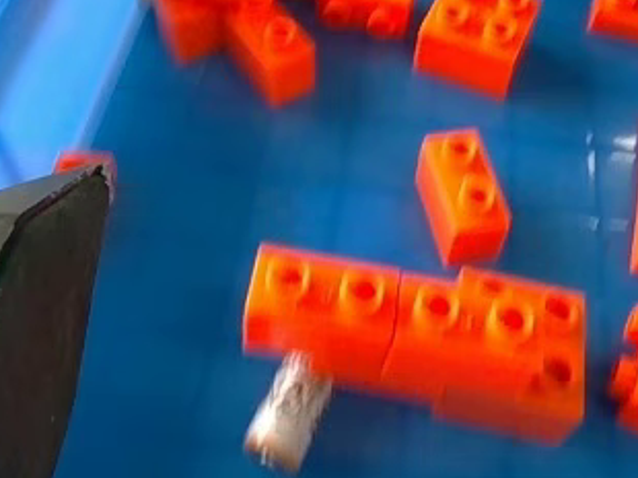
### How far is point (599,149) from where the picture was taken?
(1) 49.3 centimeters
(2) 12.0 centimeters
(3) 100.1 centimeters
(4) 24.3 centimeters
4

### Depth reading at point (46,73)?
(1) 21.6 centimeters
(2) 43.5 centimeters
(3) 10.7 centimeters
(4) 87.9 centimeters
1

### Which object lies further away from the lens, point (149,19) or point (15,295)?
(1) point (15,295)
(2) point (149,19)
2

